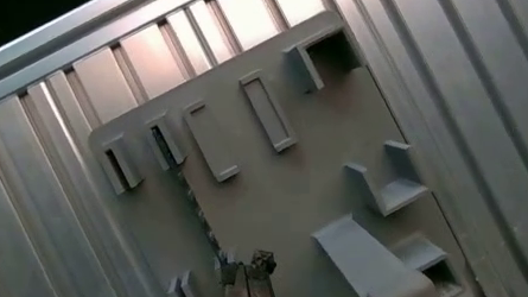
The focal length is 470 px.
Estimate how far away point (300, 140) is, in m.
0.347
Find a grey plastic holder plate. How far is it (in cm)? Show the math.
Pixel: (260, 133)
Edge pixels: (170, 287), (415, 161)
Span in the image = √((415 - 170)² + (287 - 161)²) = 276 px
True span ≈ 19.0 cm
Distance = focal length × true span / span in the image = 470 × 19.0 / 276 = 32.4 cm
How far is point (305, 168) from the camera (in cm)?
34.6
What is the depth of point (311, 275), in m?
0.345
